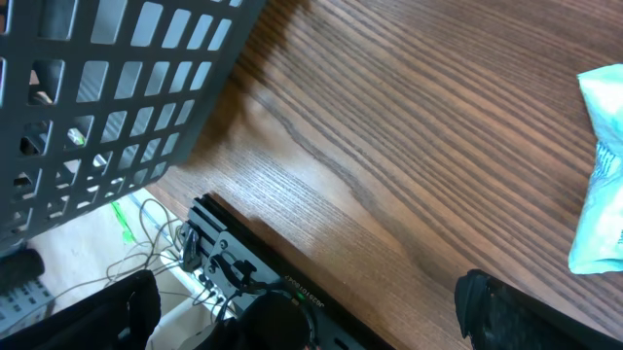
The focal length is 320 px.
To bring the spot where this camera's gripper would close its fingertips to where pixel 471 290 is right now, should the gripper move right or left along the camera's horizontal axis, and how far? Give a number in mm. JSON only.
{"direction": "right", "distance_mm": 48}

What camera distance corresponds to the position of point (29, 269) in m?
2.527

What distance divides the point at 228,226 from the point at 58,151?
16.8 cm

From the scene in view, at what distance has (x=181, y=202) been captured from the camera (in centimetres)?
37.2

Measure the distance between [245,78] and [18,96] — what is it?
176 millimetres

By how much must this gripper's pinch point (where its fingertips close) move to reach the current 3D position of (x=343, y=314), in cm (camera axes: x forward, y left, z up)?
(19.8, -3.0, -9.5)

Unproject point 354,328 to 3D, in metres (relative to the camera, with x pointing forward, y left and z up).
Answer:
(0.281, -0.038, -0.136)

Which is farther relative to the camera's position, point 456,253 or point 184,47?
point 456,253

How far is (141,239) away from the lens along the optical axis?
188.2cm

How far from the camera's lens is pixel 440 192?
0.792 feet

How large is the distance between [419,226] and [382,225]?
0.099ft

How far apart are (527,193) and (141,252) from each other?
2.090 m

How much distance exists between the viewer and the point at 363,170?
265 mm

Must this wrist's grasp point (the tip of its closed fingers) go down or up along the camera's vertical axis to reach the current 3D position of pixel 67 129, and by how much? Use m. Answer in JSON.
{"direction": "up", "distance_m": 0.060}

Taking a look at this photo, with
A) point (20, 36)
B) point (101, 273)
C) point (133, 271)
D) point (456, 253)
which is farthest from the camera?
point (101, 273)

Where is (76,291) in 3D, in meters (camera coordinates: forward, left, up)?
(2.383, 1.797, -0.881)

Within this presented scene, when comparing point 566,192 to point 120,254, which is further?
point 120,254

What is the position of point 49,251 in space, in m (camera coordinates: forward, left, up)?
(2.429, 2.043, -0.588)

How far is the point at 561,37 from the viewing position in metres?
0.190

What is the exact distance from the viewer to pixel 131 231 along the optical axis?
6.231 feet

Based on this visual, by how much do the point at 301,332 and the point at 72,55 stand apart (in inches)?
9.38

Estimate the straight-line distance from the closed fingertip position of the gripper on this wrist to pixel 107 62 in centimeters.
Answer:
16.1

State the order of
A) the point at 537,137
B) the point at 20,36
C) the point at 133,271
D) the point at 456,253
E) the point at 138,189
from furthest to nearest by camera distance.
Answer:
the point at 133,271, the point at 138,189, the point at 456,253, the point at 537,137, the point at 20,36

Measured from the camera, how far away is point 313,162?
0.283 metres

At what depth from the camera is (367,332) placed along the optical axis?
300 millimetres

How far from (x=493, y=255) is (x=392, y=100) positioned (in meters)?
0.139

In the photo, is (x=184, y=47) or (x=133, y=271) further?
(x=133, y=271)
